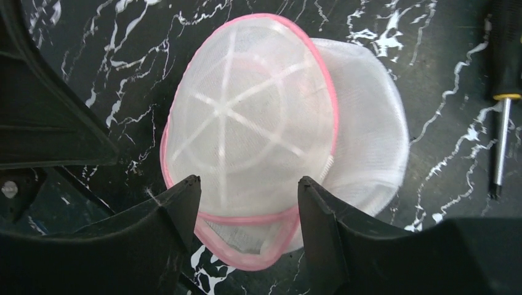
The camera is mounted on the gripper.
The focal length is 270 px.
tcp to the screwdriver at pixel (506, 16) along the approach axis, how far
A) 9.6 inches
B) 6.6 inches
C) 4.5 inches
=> C)
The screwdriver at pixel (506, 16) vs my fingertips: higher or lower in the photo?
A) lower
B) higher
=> B)
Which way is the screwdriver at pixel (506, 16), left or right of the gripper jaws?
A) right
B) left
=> A)
